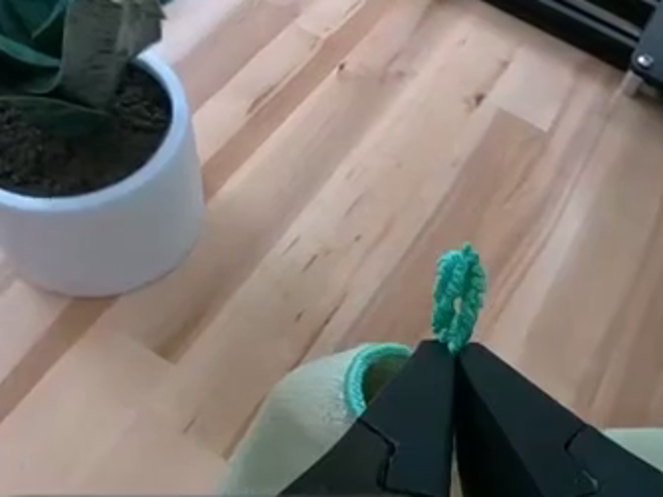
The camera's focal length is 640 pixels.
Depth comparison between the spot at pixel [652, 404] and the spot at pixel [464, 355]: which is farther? The spot at pixel [652, 404]
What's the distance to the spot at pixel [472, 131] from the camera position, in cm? 39.7 cm
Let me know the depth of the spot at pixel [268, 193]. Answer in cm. 36.1 cm
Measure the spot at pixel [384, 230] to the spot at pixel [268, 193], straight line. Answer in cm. 6.8 cm
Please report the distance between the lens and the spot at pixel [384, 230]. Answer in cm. 35.4 cm
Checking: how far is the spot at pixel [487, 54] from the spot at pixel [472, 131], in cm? 7.4 cm
